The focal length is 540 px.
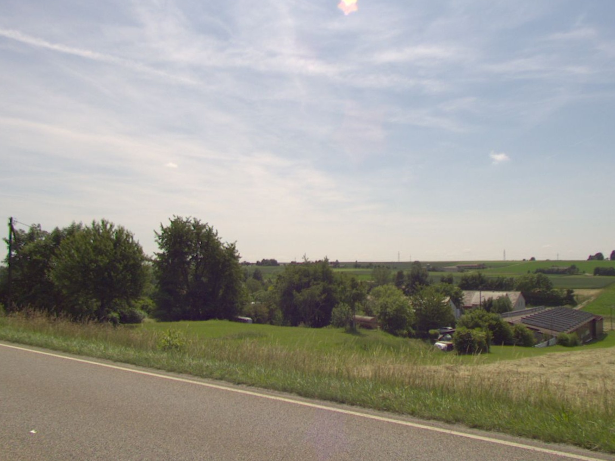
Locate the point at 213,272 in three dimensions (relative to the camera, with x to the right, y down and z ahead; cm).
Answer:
(-1213, 527, 6886)

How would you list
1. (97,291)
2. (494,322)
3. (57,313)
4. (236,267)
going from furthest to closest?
(494,322)
(236,267)
(57,313)
(97,291)

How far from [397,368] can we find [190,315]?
137ft

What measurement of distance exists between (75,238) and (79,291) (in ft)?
42.3

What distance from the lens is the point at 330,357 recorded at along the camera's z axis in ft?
92.5

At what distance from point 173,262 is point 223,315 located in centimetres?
925

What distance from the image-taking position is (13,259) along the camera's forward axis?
5241 centimetres

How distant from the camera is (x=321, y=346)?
31838mm

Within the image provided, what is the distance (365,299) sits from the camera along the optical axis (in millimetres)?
38893

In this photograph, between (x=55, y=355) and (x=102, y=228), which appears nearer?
(x=55, y=355)

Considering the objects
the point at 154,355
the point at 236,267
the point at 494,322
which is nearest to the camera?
the point at 154,355

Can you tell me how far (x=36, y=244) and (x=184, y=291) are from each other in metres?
27.5

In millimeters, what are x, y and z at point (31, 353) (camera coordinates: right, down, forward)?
(-6226, 2686, 11791)

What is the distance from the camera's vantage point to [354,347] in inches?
1275

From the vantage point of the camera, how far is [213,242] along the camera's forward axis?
71953mm

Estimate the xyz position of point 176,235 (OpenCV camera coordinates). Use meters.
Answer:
(-16.96, 0.64, 69.72)

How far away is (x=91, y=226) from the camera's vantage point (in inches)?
1723

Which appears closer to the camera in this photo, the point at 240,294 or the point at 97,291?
the point at 97,291

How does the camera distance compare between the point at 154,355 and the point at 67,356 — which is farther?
the point at 154,355

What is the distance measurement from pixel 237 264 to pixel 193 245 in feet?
20.8

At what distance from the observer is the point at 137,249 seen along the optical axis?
144 feet

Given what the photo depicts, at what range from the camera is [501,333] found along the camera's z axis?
77.9 m

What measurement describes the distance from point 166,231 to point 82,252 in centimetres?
3184
